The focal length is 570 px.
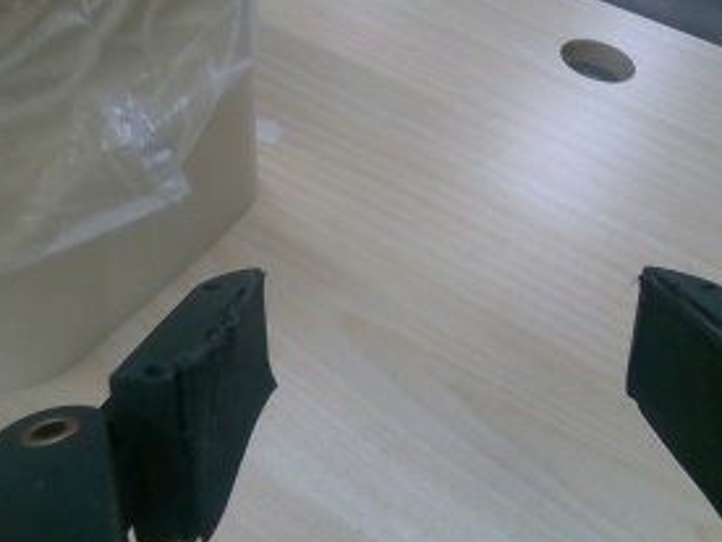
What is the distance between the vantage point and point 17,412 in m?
0.199

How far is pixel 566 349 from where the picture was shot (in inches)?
8.94

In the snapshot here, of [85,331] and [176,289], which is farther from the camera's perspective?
[176,289]

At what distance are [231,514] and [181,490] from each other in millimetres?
126

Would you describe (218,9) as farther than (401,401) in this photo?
No

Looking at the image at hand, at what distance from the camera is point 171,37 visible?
0.164 meters

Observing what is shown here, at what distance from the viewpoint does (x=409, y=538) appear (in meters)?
0.182

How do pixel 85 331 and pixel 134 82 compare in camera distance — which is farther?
pixel 85 331

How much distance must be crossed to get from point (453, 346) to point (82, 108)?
0.150 m

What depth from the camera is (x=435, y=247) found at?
254 millimetres

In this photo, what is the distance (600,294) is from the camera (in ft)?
0.805

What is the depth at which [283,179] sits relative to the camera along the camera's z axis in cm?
27.4

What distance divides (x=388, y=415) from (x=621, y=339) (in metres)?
0.105

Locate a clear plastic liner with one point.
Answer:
[14,106]

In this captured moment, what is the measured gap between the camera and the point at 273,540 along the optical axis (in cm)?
18.0

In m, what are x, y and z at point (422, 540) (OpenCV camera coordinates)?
(0.020, 0.086, 0.182)

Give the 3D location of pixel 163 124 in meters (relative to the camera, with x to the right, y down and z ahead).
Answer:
(-0.054, -0.040, 0.159)

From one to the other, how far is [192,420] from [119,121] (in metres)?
0.109
